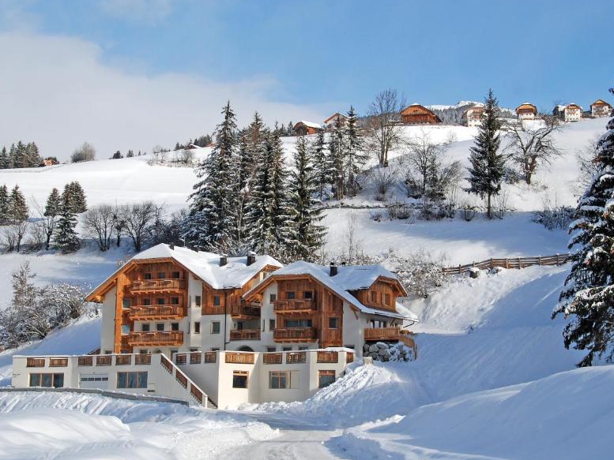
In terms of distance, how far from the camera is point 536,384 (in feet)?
61.4

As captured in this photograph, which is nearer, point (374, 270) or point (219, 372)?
point (219, 372)

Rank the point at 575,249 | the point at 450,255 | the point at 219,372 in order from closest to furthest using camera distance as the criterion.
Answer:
1. the point at 575,249
2. the point at 219,372
3. the point at 450,255

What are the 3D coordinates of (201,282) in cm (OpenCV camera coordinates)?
(-778, 383, 5400)

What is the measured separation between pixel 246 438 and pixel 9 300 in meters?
57.2

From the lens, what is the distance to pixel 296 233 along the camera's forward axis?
64777 millimetres

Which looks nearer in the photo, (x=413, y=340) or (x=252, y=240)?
(x=413, y=340)

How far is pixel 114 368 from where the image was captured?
153 feet

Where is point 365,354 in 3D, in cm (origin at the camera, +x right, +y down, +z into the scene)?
(377, 803, 4719)

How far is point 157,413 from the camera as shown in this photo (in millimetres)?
35560

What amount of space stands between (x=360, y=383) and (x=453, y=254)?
1078 inches

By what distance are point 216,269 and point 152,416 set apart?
21.6m

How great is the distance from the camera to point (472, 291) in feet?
185

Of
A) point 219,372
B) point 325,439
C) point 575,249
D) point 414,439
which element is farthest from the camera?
point 219,372

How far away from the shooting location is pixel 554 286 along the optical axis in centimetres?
5212

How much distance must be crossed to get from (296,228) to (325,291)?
17070 millimetres

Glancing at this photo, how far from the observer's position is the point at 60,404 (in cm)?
4273

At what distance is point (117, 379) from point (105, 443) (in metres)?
31.9

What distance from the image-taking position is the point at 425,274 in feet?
193

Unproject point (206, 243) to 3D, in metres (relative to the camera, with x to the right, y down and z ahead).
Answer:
(-9.50, 1.27, 69.46)

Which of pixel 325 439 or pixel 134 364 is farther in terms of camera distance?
pixel 134 364

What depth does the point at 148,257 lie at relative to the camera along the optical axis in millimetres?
54089

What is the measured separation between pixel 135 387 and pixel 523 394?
3183 centimetres
